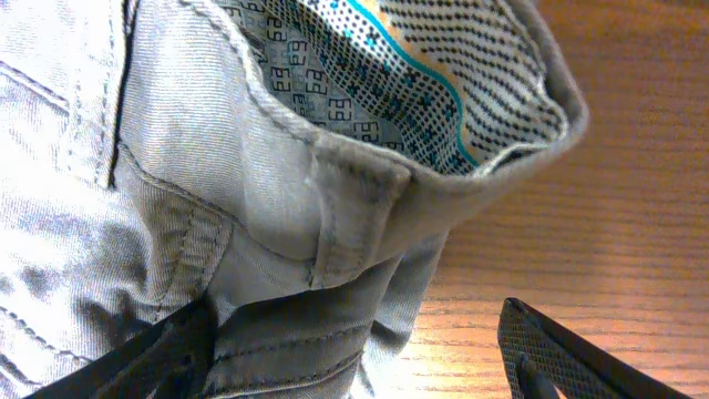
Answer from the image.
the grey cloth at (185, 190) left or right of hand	left
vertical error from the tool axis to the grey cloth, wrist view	3.0 centimeters up
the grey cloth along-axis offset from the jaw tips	2.3 centimeters
